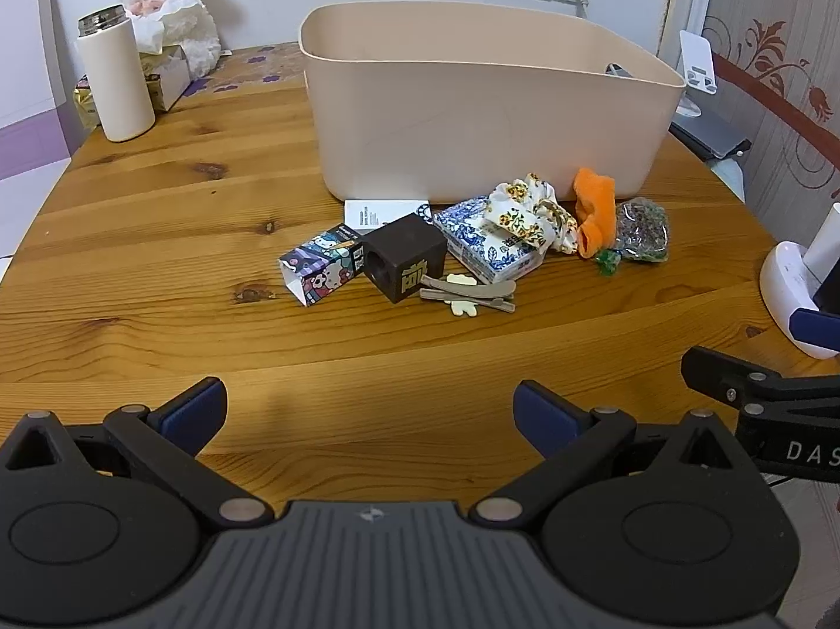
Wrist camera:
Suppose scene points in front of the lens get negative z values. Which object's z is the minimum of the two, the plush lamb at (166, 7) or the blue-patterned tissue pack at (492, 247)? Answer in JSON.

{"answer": "the plush lamb"}

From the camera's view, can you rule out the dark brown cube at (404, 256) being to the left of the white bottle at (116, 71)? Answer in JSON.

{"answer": "yes"}

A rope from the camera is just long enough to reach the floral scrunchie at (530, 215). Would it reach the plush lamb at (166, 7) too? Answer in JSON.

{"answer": "no"}

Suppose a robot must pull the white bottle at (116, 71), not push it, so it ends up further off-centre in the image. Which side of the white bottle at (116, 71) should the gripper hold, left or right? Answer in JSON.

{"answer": "left"}

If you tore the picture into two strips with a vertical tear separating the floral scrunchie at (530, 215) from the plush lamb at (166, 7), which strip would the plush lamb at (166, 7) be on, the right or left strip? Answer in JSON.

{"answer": "left"}

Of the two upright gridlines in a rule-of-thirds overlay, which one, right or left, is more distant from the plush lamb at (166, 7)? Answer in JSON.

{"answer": "right"}

